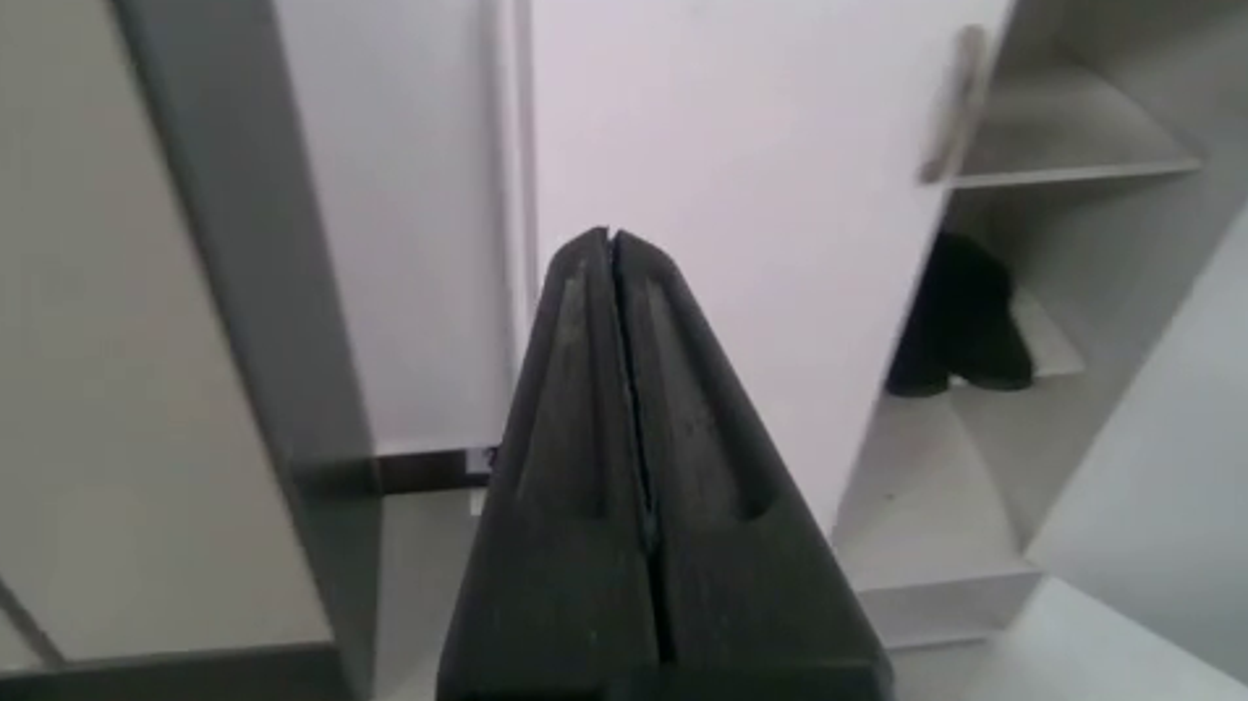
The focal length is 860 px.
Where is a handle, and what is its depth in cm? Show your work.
Position in the image: (971, 64)
Edges: (940, 181), (982, 27)
Span in pixels = √((982 − 940)² + (181 − 27)²) = 160 px
Real span ≈ 9.0 cm
Depth = focal length × real span ÷ span in pixels = 860 × 9.0 ÷ 160 = 48.4 cm
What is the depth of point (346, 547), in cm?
82.9
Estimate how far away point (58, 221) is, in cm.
46.7
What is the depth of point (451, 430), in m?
1.030
